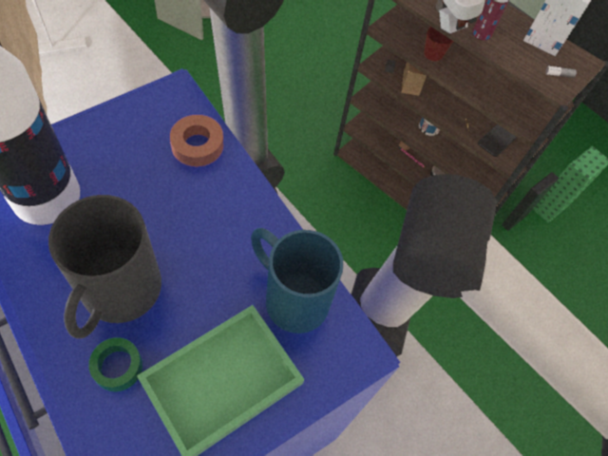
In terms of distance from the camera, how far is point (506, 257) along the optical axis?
67.9 cm

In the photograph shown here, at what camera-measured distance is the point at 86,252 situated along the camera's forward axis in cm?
58.7

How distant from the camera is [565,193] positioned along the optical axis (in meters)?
2.176

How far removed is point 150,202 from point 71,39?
916 millimetres

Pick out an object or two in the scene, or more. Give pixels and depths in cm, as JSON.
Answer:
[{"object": "mug", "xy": [301, 274], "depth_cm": 62.5}]

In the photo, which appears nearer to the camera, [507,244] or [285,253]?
[285,253]

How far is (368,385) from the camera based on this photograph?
579 mm

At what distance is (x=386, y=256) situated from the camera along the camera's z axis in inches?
86.64

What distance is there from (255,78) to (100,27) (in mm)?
786

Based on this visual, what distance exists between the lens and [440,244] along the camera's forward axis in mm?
640

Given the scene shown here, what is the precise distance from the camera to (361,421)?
1.019 metres

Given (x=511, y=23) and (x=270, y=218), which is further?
(x=511, y=23)

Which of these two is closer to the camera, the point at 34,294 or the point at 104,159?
the point at 34,294

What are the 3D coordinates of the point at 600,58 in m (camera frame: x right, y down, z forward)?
(1.219, -0.698, 2.468)

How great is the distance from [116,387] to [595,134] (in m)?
2.545

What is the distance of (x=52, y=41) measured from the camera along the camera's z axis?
1378mm

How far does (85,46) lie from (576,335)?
121.6cm

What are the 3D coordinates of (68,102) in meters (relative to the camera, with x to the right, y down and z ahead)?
(-0.535, -0.287, 1.295)
